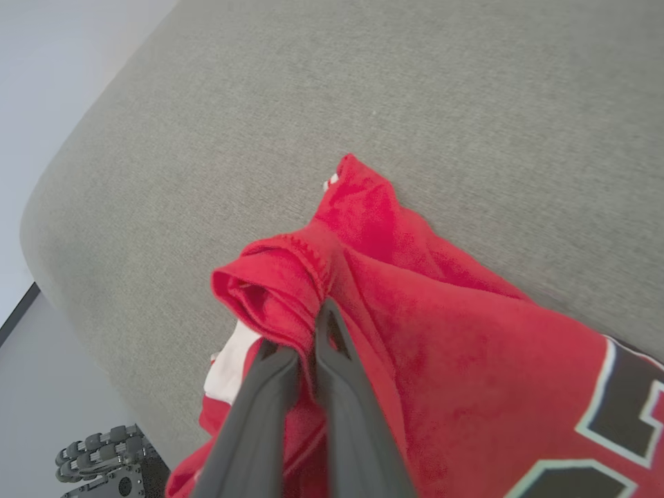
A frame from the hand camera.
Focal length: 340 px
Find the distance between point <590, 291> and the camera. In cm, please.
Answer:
17.9 cm
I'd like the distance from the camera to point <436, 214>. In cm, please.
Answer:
21.4 cm
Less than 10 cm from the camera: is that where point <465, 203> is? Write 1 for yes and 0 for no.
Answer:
0
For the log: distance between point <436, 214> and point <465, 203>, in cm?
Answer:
1.7 cm
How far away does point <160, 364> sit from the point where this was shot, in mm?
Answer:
257 mm
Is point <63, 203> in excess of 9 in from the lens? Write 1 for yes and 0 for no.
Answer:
1
